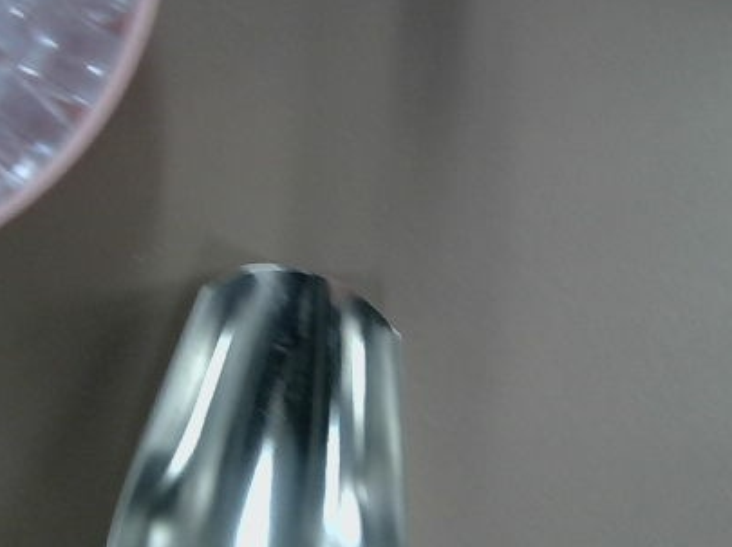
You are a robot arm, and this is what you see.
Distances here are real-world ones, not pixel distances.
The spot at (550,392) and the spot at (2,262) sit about 22 centimeters from each other.
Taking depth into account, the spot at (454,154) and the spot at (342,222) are 5 centimeters apart.
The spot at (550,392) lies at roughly 34 centimeters from the camera.
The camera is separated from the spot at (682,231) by 34 centimeters.
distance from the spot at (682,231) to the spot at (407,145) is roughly 11 centimeters
